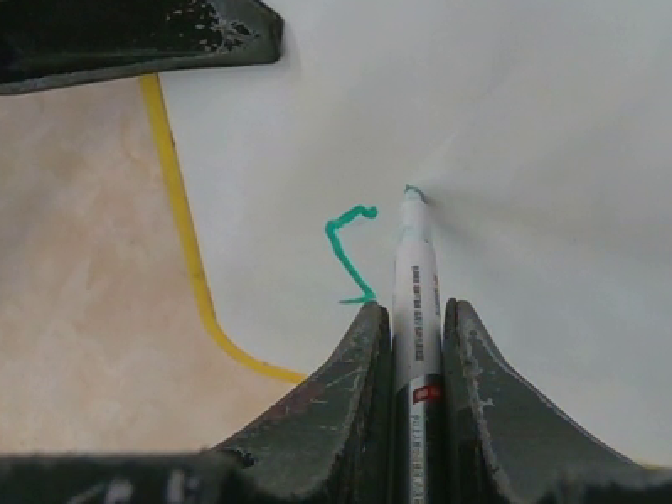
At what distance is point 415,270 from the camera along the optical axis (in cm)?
16.0

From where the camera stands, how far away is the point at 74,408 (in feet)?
1.098

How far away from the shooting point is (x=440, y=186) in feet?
0.639

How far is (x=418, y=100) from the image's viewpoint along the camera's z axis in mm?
180

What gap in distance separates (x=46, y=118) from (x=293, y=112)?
219 mm

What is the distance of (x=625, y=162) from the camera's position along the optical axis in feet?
0.549

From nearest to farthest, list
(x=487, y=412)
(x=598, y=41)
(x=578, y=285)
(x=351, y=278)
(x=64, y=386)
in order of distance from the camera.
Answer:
1. (x=487, y=412)
2. (x=598, y=41)
3. (x=578, y=285)
4. (x=351, y=278)
5. (x=64, y=386)

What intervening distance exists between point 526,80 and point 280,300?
12.3 cm

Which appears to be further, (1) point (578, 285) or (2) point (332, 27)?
(1) point (578, 285)

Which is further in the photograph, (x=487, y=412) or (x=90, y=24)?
(x=90, y=24)

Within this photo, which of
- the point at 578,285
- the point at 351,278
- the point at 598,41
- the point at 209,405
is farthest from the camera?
the point at 209,405

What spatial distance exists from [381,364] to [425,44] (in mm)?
89

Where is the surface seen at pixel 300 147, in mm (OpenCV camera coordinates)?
(-9, -29, 206)

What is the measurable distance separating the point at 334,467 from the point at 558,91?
119 mm

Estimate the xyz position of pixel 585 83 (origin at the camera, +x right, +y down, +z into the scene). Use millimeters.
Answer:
(57, -38, 158)

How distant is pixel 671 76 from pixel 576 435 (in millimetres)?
102

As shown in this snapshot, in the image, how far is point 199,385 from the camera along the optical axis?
321 mm

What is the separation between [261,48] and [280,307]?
101 millimetres

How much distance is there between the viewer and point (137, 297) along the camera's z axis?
0.338 m

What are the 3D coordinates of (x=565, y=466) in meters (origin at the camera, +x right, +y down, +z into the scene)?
(0.023, 0.021, 0.071)

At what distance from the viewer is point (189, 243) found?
0.824 ft

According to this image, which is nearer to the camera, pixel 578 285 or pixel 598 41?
pixel 598 41

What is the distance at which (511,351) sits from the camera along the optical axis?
22.6 centimetres
